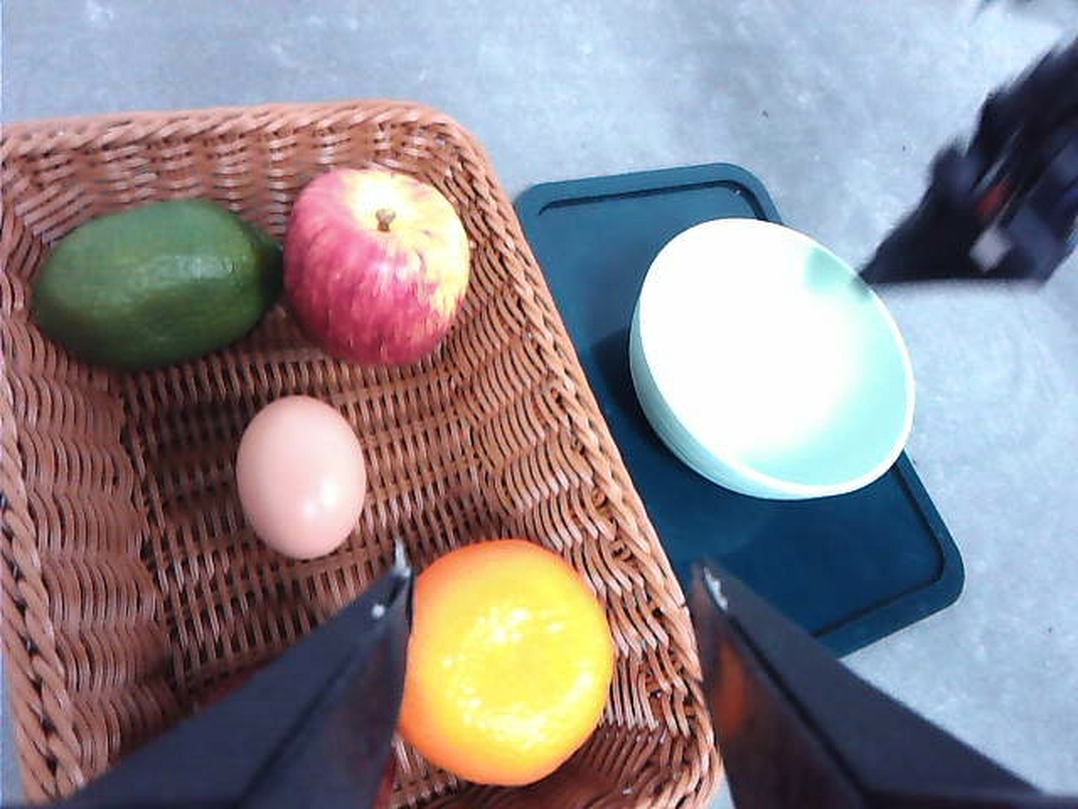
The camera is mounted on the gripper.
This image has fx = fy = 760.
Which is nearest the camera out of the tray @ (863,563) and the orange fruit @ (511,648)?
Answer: the orange fruit
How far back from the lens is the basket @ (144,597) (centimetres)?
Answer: 26.1 cm
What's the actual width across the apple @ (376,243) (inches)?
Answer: 2.7 in
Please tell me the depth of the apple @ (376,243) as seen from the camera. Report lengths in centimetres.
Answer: 27.4 cm
